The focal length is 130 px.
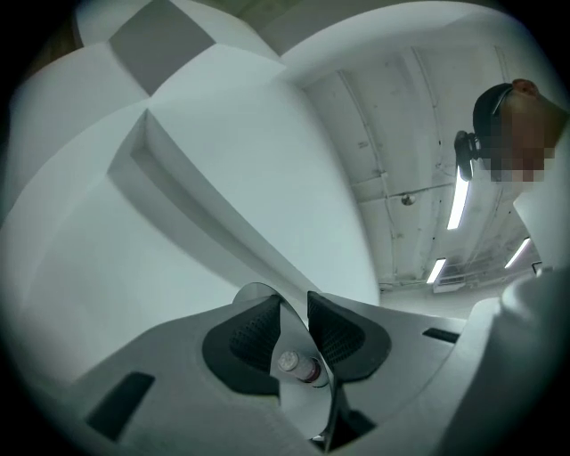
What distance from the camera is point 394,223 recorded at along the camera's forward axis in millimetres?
1912

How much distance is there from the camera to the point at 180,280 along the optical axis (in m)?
0.330

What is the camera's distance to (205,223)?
0.420 metres

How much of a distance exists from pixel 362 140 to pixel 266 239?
1609 millimetres

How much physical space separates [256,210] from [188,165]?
226 mm

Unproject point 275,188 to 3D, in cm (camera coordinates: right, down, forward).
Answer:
(-4.5, -14.7, 48.8)

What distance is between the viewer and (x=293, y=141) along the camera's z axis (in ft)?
2.177

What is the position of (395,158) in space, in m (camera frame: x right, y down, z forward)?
(1.269, -0.811, 1.226)

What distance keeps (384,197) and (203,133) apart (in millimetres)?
2126

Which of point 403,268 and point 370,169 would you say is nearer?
point 370,169

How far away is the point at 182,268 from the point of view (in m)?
0.341

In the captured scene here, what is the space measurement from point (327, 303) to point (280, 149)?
0.631m

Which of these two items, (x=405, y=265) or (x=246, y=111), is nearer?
(x=246, y=111)

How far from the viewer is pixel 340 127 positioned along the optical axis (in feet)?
4.096

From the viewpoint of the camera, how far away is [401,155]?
117.1 cm

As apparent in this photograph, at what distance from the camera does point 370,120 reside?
1.062 m

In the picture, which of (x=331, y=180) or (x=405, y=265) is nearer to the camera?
(x=331, y=180)
